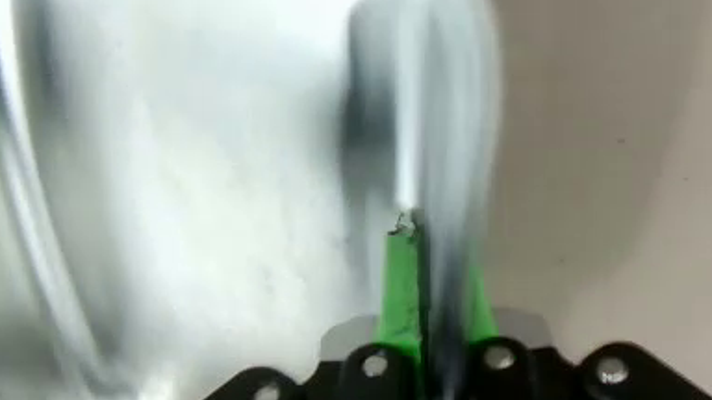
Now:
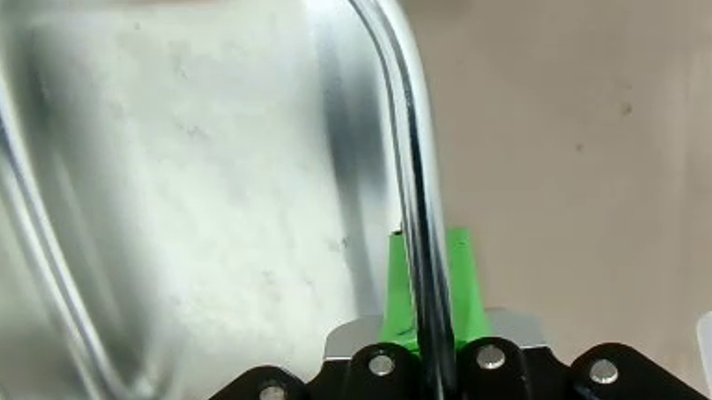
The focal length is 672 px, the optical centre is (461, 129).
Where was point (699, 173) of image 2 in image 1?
out of view
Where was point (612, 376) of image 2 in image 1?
on the gripper
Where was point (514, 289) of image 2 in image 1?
out of view
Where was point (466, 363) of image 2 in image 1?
on the gripper
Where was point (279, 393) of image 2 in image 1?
on the gripper
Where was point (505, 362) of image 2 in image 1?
on the gripper
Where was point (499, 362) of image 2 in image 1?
on the gripper
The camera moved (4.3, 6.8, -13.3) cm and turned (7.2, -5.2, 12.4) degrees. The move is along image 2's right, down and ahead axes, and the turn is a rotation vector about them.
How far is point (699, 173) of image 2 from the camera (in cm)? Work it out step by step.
Same point in image 1: out of view, so can't triangulate
Estimated depth: about 28.7 cm
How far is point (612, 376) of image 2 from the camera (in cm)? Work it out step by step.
Same point in image 1: it moves with the camera, so can't triangulate
Estimated depth: about 9.9 cm
